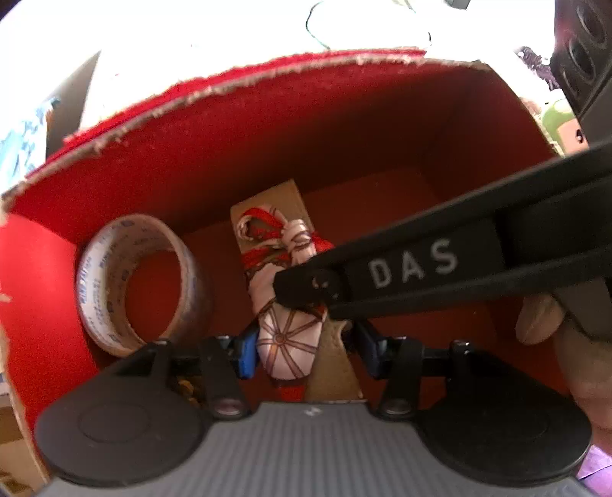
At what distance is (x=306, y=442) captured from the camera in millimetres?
51

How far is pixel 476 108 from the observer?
0.164 m

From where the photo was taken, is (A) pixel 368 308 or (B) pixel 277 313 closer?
(A) pixel 368 308

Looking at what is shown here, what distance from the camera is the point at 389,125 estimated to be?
0.613 ft

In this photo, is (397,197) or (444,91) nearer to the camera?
(444,91)

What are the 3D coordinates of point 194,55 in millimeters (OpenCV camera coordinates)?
(-161, -270, 289)

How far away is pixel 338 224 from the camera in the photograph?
0.778ft

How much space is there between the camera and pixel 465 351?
3.50 inches

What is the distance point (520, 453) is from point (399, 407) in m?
0.034

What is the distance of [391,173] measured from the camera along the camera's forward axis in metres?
0.252

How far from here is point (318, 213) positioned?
24.0cm

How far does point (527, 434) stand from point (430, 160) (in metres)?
0.241

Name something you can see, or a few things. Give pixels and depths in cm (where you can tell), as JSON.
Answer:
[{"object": "tan strap", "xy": [275, 198]}, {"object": "red box", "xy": [306, 133], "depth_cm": 17.3}]

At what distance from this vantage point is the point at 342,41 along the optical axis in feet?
1.057

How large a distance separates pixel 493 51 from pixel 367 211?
523mm

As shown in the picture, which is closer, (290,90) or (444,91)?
(290,90)

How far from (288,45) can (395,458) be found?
422mm

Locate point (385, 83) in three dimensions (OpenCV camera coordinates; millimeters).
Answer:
(43, -103, 145)
